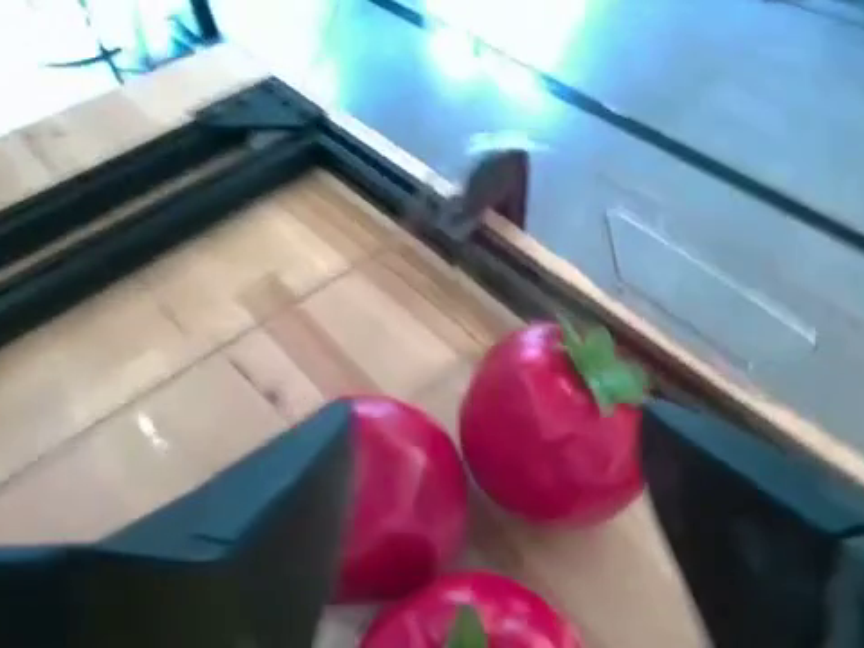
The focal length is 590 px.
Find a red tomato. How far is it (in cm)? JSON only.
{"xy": [551, 420], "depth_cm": 18.4}
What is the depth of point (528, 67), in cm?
208.0
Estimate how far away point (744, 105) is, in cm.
193.1
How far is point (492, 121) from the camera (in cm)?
188.8
